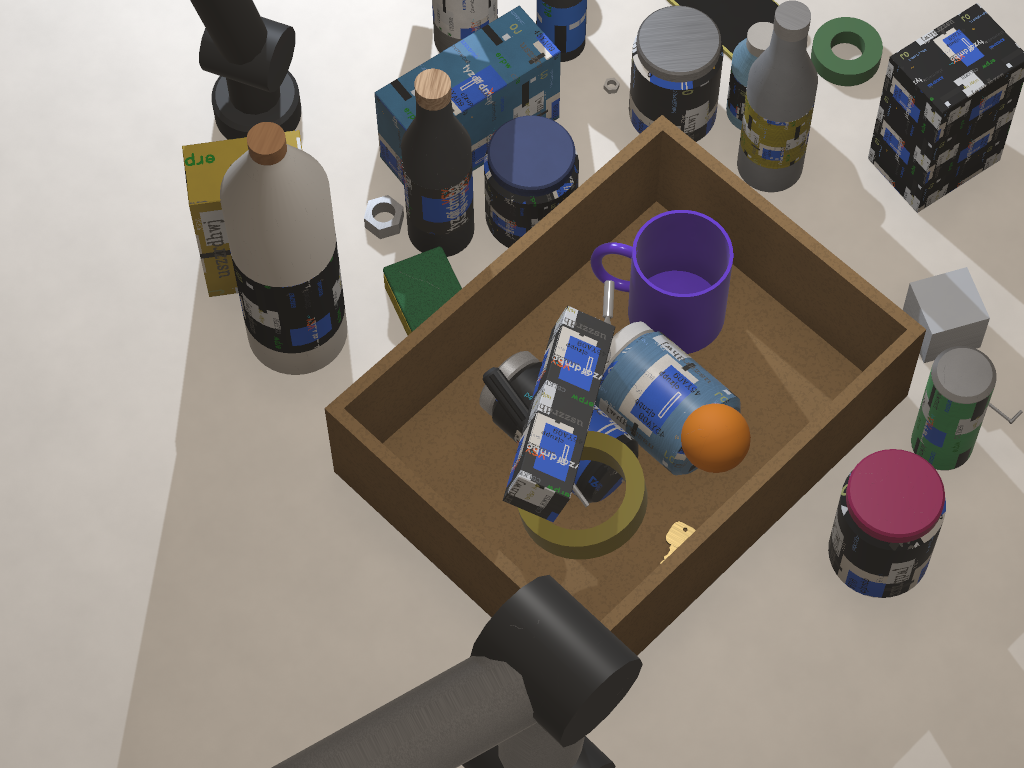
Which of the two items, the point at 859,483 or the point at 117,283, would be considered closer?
the point at 859,483

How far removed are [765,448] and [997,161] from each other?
366 mm

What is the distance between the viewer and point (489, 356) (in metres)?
2.272

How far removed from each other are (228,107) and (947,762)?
862 mm

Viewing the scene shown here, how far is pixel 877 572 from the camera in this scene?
211.8 cm

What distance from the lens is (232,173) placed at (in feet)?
6.769

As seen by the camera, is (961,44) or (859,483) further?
(961,44)

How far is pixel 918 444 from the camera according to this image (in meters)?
2.206

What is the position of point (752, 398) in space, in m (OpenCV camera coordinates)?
(0.208, 0.013, 2.252)

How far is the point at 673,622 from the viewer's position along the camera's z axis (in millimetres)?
2159

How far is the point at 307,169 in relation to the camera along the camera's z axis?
2057mm

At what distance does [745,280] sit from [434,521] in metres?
0.395

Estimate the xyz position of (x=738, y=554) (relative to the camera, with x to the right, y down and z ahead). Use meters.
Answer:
(0.189, 0.143, 2.176)

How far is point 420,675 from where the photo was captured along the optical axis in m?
2.139

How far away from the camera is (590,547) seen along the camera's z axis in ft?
6.850

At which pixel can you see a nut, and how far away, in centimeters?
(381, 207), 233.6 centimeters

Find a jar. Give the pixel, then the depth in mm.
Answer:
[656,392], 2163 mm

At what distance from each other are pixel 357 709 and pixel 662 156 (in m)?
0.552
